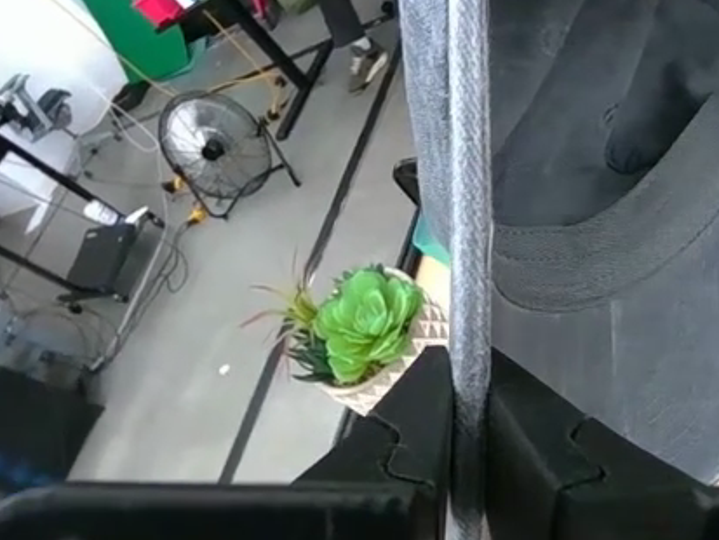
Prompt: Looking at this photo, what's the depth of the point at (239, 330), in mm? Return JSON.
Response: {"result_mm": 2394}

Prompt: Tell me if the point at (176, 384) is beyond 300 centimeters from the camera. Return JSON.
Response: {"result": false}

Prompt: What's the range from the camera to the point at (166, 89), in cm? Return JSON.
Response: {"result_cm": 449.9}

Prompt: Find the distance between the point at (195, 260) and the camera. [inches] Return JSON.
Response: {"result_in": 116.8}

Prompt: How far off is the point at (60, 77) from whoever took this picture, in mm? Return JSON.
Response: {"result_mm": 4235}

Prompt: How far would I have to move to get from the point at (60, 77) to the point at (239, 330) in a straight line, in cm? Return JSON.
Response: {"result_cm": 297.2}

